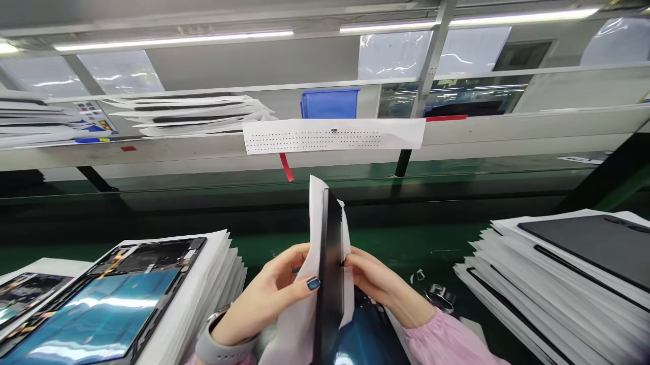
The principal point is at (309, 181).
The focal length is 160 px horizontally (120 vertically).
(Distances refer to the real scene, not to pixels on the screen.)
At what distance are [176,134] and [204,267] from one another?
0.949 ft

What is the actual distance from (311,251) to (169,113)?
0.33 metres

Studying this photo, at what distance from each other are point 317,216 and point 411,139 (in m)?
0.23

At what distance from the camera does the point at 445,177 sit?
102.1 cm

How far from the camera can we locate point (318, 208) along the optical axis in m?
0.21

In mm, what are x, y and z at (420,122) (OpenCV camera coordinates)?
(179, -127, 255)

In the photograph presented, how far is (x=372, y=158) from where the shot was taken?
127.1cm

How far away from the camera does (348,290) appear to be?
0.28 metres

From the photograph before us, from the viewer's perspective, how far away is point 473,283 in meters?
0.35

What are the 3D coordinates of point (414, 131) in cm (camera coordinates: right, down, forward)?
(17.1, -10.7, 25.7)

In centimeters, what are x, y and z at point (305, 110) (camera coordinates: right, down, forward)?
(-1.6, -34.3, 57.9)

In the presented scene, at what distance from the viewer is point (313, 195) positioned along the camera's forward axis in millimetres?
216

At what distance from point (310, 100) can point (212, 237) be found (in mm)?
617

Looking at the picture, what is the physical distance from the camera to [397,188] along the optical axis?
1.13 m

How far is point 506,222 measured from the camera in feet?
0.92

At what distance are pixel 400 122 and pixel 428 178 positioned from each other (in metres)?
1.03

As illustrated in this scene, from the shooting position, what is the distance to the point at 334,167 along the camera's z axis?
1745 millimetres

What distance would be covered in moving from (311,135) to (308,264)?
0.757ft
